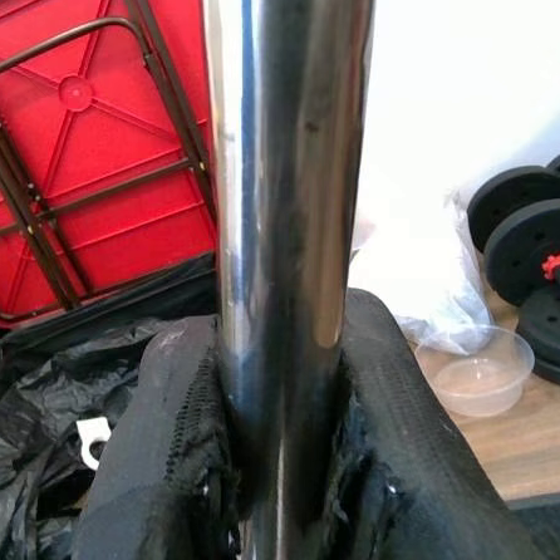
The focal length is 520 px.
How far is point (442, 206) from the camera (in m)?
0.889
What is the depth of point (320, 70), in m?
0.074
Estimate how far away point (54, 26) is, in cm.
95.4
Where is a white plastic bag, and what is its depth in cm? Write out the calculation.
Position in the image: (418, 264)
Endpoints: (399, 211), (430, 345)
Size in the image = √((430 - 399)² + (345 - 211)²) = 138 px
Physical size ≈ 24.1 cm
Depth = focal length · physical size / size in the image = 520 · 24.1 / 138 = 90.8 cm
